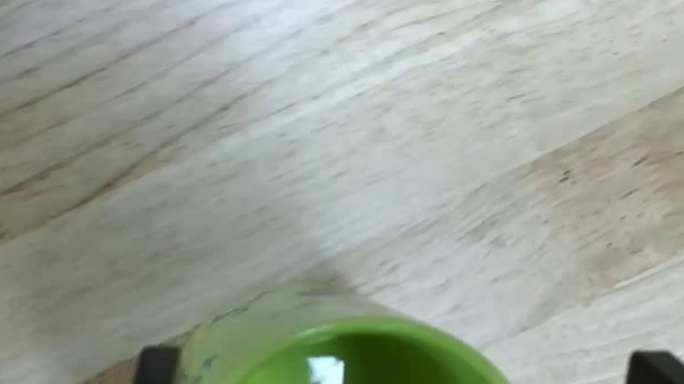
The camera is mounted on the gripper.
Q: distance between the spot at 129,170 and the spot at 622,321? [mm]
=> 175 millimetres
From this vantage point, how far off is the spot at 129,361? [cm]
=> 25.5 centimetres
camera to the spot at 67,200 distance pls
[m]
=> 0.252 metres
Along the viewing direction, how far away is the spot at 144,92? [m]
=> 0.258 metres
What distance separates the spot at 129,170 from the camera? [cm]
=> 25.6 centimetres
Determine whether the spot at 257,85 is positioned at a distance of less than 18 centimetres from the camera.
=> no
